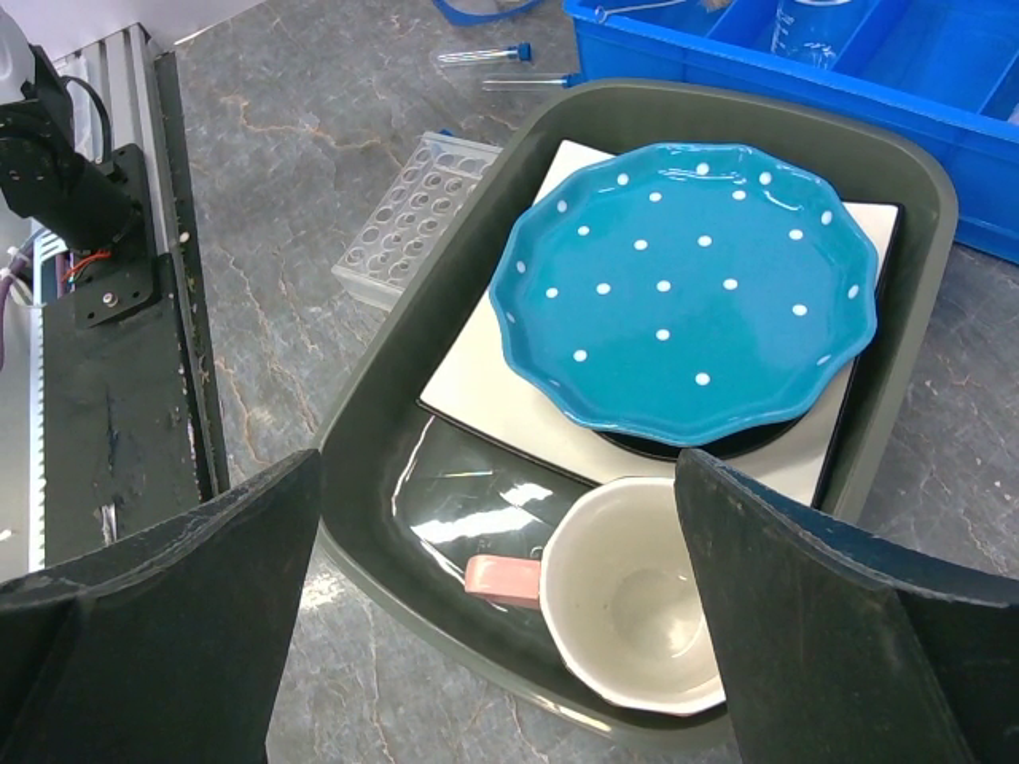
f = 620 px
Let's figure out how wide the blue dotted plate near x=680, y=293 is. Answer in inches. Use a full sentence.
Measured across, the blue dotted plate near x=680, y=293 comes to 7.5 inches.
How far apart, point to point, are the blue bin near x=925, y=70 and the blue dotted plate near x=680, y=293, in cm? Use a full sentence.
The Euclidean distance from the blue bin near x=925, y=70 to the blue dotted plate near x=680, y=293 measures 27.0 centimeters.
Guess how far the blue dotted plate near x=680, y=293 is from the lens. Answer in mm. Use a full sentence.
In this image, the depth of the blue dotted plate near x=680, y=293 is roughly 338 millimeters.
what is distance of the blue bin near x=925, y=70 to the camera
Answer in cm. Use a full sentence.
The distance from the camera to the blue bin near x=925, y=70 is 42.4 centimeters.
